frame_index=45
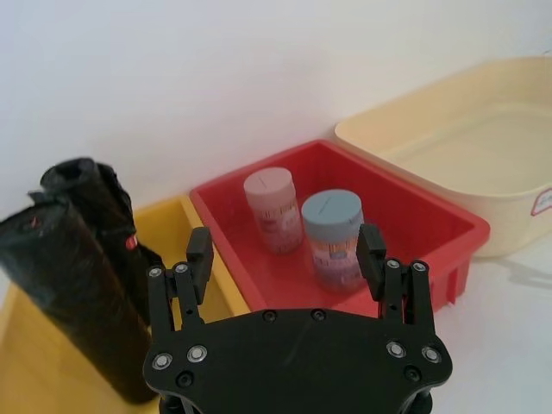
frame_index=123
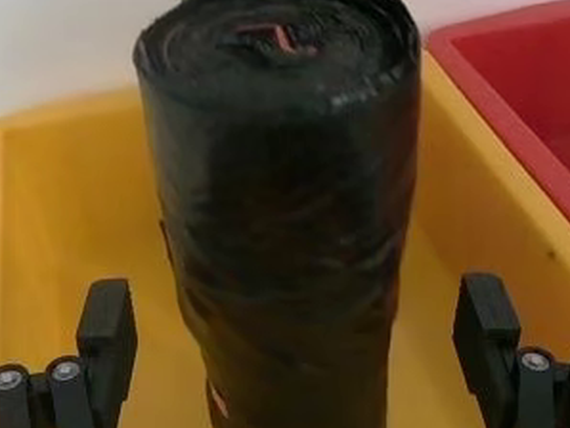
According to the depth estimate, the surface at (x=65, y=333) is 30.2 cm from the camera.
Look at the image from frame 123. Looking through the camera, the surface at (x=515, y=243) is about 25.5 cm away.
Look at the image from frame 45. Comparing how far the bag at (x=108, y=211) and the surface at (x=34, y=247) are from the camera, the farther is the bag at (x=108, y=211).
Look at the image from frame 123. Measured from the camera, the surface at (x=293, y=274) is 14.4 cm away.
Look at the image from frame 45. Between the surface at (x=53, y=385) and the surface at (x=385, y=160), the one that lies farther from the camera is the surface at (x=385, y=160).
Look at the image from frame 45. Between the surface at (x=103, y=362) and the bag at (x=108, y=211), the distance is 11.2 cm.
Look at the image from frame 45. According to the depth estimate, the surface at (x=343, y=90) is 45.1 cm from the camera.
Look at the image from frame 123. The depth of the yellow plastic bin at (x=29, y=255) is 28.6 cm.
